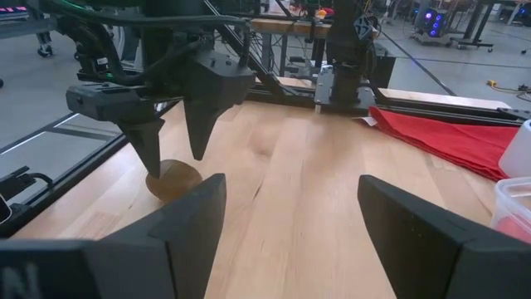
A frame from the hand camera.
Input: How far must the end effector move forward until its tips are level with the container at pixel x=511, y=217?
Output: 11.7 cm
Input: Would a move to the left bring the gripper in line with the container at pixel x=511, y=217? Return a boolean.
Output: false
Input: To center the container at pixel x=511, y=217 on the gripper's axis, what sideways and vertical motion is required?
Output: 22.3 cm to the right, 9.6 cm down
